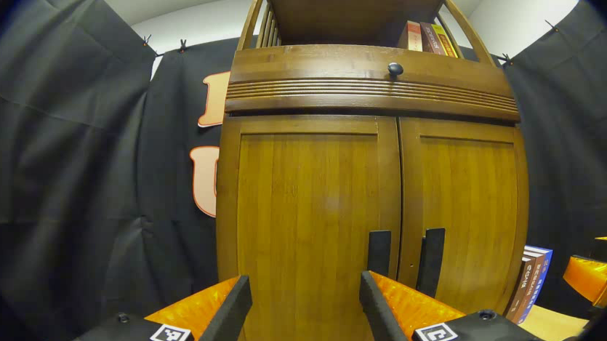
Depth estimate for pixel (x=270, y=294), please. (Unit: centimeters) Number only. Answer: 33.3
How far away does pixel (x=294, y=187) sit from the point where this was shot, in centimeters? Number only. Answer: 35.6
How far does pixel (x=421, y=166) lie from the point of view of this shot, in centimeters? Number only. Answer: 34.8
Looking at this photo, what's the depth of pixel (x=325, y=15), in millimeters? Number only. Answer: 688
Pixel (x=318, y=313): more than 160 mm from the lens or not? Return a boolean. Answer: True
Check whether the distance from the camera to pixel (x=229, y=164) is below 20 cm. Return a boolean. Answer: False
